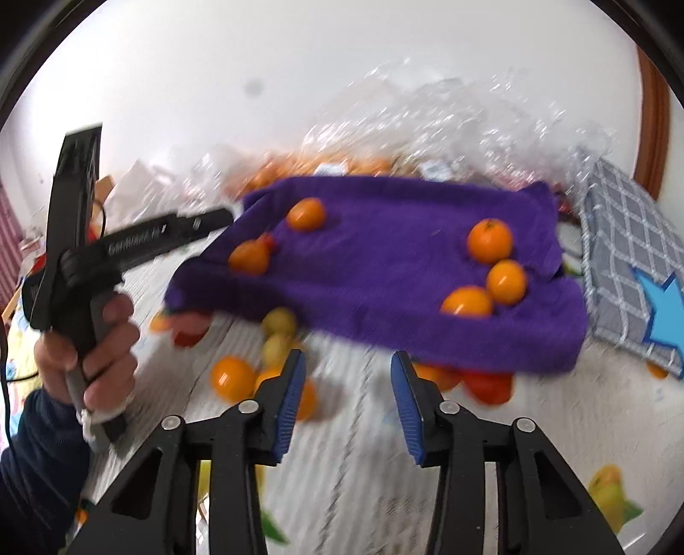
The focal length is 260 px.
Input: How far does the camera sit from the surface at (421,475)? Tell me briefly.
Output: The camera sees the surface at (421,475) at a depth of 11.5 cm.
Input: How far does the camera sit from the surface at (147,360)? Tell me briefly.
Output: The camera sees the surface at (147,360) at a depth of 19.1 cm.
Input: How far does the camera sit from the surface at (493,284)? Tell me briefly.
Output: The camera sees the surface at (493,284) at a depth of 17.7 cm.
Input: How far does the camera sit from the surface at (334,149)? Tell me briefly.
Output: The camera sees the surface at (334,149) at a depth of 38.1 cm.
